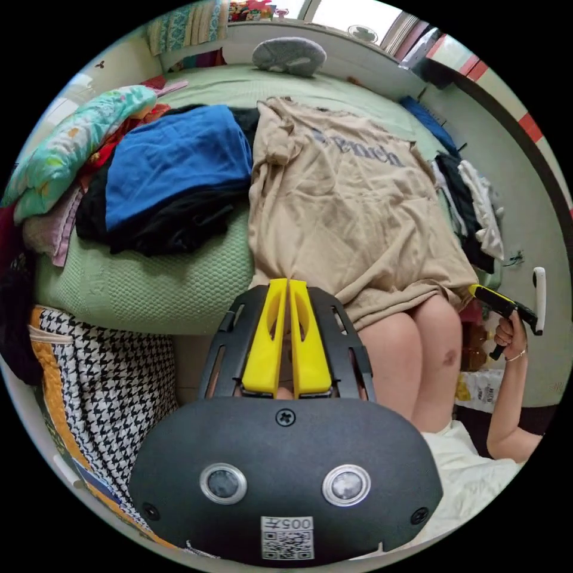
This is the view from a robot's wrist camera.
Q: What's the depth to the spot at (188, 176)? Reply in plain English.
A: The camera is separated from the spot at (188, 176) by 172 mm.
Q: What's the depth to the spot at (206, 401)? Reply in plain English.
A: The camera is separated from the spot at (206, 401) by 48 mm.
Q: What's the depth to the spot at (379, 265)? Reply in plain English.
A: The camera is separated from the spot at (379, 265) by 263 mm.
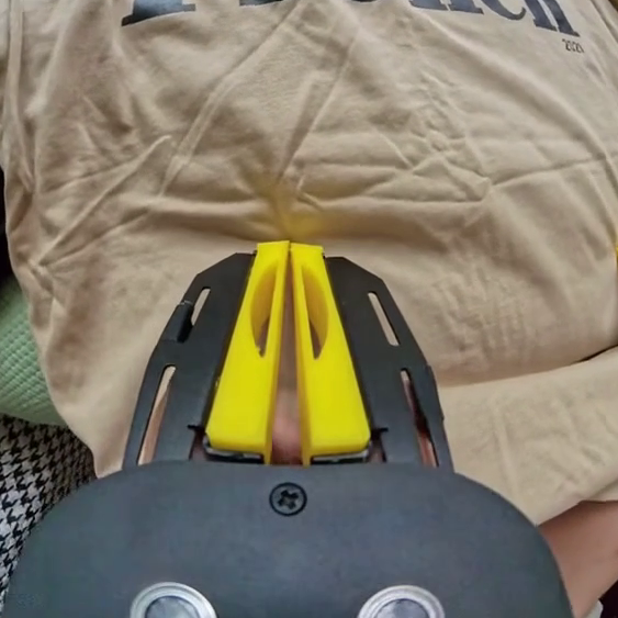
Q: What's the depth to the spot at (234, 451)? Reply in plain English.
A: The camera is separated from the spot at (234, 451) by 66 mm.
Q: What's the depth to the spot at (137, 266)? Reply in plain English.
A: The camera is separated from the spot at (137, 266) by 155 mm.
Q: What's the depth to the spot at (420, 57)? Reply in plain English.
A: The camera is separated from the spot at (420, 57) by 144 mm.
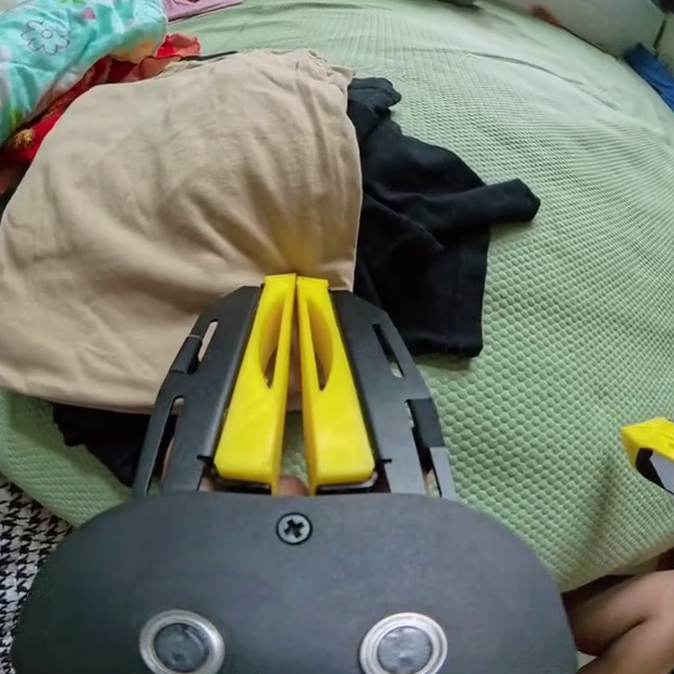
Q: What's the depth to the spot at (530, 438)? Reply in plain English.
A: The camera is separated from the spot at (530, 438) by 180 mm.
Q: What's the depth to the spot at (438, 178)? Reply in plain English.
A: The camera is separated from the spot at (438, 178) by 213 mm.
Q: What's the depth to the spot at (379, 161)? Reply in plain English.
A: The camera is separated from the spot at (379, 161) by 197 mm.
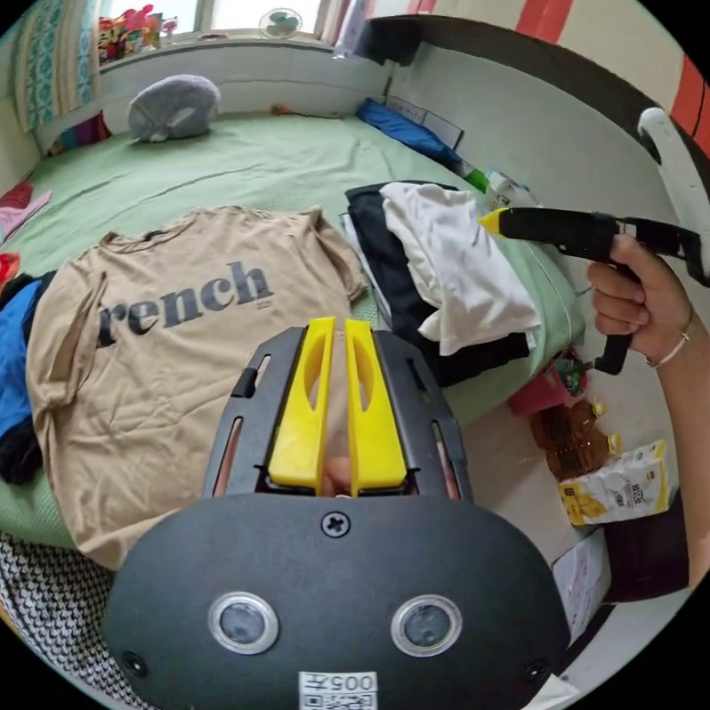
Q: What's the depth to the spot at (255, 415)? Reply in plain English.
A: The camera is separated from the spot at (255, 415) by 77 mm.
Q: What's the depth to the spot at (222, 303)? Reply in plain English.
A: The camera is separated from the spot at (222, 303) by 351 mm.
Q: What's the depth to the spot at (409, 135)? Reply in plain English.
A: The camera is separated from the spot at (409, 135) by 931 mm.
